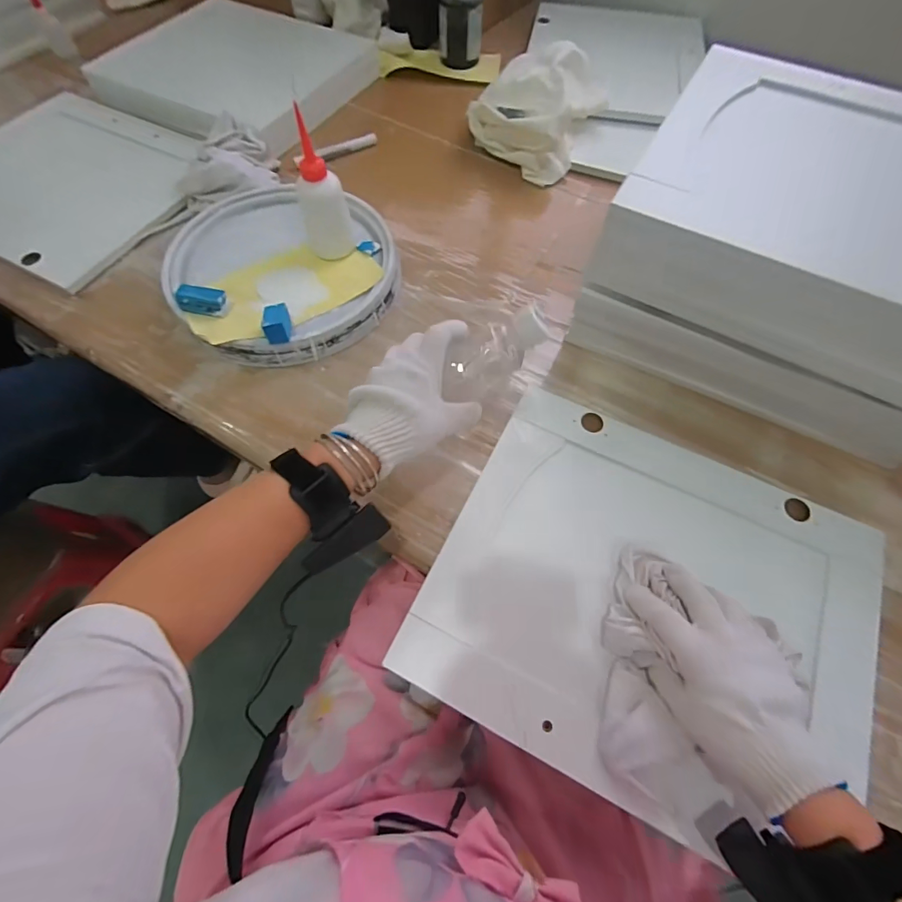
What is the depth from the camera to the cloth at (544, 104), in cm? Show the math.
Edges: (576, 45), (495, 157)
Physical span parallel to the image plane ≈ 22.6 cm
Span in the image = √((576 - 495)² + (157 - 45)²) = 138 px
Focal length ≈ 430 px
Depth = focal length · physical span / span in the image = 430 · 22.6 / 138 = 70.4 cm
